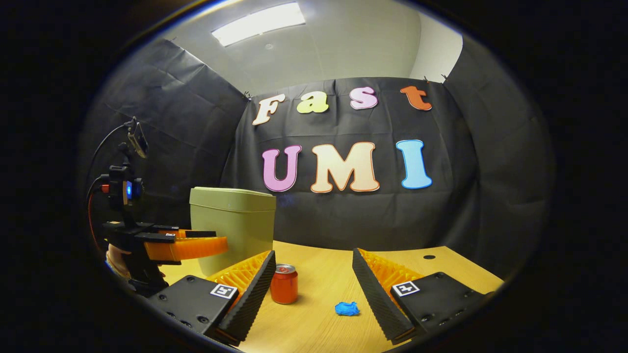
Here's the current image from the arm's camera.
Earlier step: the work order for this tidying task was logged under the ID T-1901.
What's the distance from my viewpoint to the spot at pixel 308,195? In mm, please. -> 843
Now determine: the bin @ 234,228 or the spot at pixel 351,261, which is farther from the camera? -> spot at pixel 351,261
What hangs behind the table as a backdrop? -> Black cloth-like sheeting hangs behind the table, with colorful letters on it.
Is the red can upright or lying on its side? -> The red can is standing upright.
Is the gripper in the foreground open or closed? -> The gripper is open, with a wide gap between its two fingers.
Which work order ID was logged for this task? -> The work order ID logged was T-1901.
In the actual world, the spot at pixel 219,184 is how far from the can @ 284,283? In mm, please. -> 1051
